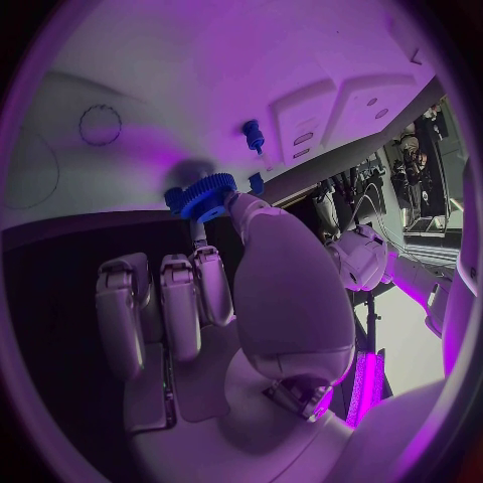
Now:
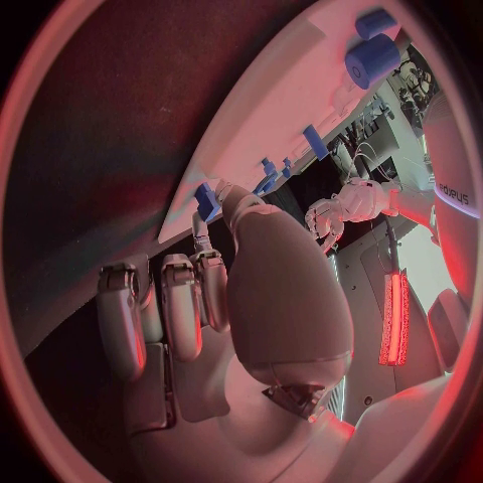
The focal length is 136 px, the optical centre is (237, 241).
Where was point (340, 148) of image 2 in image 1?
[326, 198]
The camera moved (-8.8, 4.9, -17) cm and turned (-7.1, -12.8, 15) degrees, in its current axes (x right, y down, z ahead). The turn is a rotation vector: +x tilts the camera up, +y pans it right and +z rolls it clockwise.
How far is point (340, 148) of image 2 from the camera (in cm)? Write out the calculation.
Same point in image 1: (326, 198)
Lens distortion: too large to triangulate
Depth ≈ 107.4 cm
